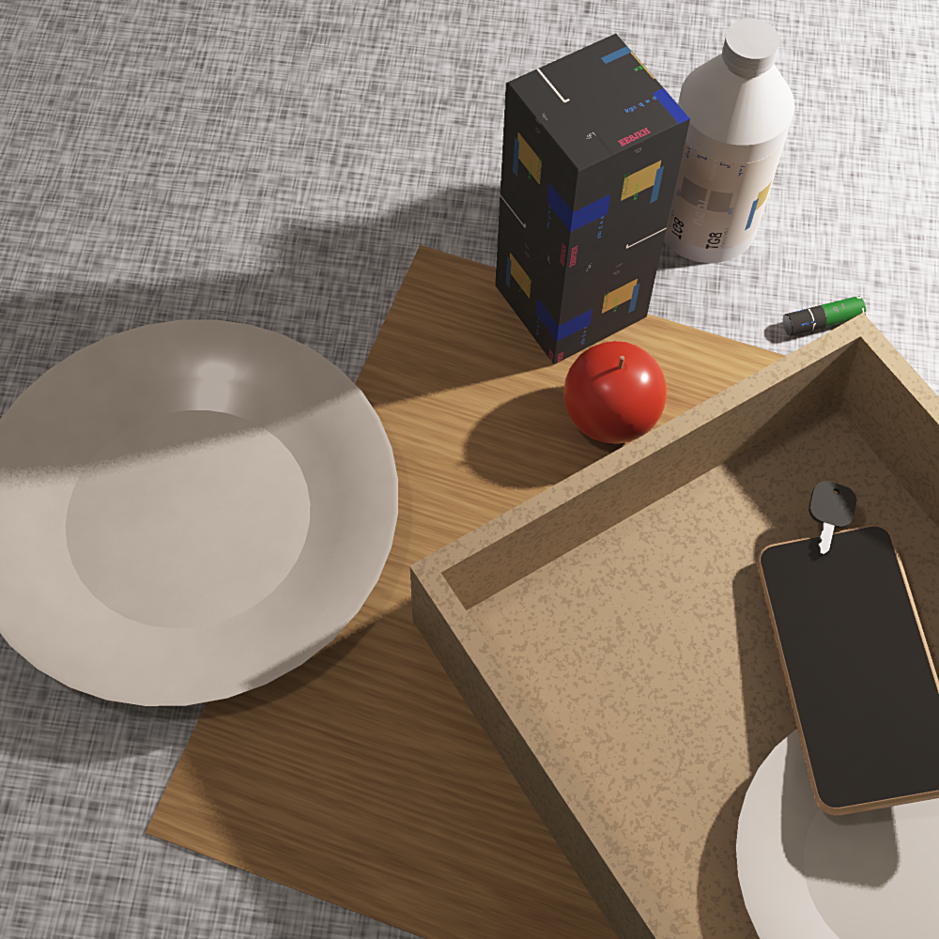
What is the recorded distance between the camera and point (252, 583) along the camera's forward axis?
2.667 ft

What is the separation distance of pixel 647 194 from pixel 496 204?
0.18m

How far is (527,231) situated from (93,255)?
291 millimetres

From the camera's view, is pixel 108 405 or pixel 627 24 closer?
pixel 108 405

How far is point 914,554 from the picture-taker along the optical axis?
82.9 cm

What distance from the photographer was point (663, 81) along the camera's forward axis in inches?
39.39

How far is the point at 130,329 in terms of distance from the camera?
0.90 m

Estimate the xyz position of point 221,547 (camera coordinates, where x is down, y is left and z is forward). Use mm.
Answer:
(45, 142, 823)

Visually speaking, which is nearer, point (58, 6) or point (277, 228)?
point (277, 228)

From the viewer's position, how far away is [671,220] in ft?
2.99

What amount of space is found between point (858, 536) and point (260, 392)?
357mm

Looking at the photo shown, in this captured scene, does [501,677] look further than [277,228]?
No

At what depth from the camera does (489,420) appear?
87.0 centimetres

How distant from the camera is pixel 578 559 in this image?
0.82m

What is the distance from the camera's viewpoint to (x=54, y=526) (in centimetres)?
82.6

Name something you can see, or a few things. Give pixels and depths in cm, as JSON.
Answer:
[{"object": "key", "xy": [831, 510], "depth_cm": 81.0}, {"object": "plate", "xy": [189, 512], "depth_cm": 83.3}]

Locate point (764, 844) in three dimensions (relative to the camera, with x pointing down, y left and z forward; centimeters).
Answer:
(19.1, -15.1, 73.7)

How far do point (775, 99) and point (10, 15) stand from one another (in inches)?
21.55
